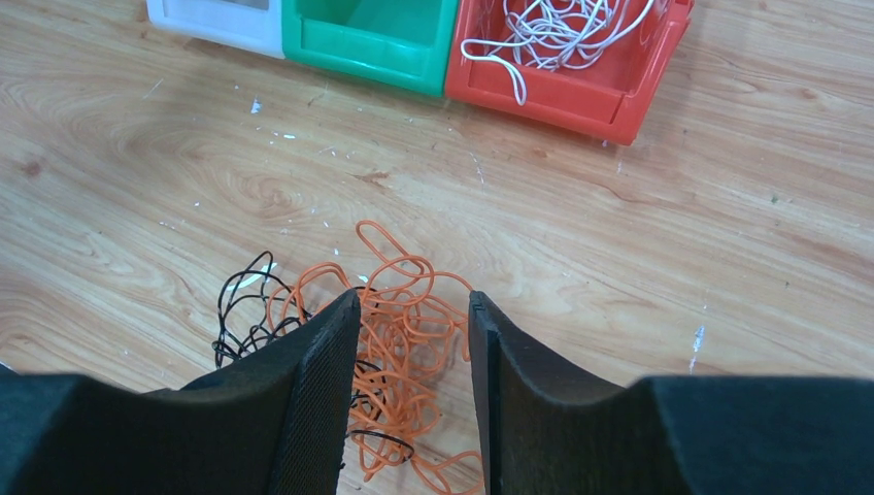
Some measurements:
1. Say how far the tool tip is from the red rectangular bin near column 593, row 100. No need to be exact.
Estimated at 179 millimeters.
